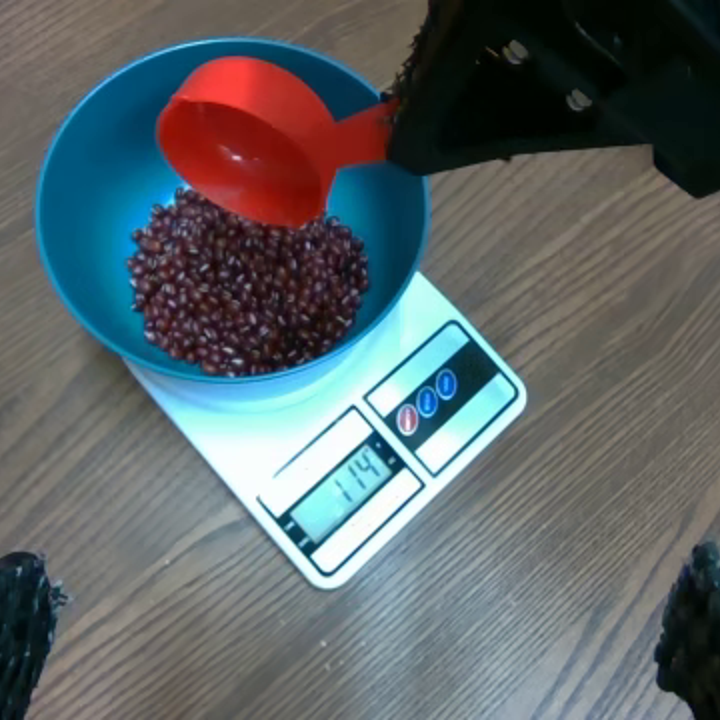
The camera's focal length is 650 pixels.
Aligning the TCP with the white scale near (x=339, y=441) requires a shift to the left.
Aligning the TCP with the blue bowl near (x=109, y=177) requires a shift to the left.
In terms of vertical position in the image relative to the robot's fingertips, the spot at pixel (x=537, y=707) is further down.
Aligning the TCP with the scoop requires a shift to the left.
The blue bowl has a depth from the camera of 31.2 cm.
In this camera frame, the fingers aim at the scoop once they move up.
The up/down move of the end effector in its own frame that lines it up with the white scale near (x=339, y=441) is 10.9 cm down.
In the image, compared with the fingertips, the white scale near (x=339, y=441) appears higher.
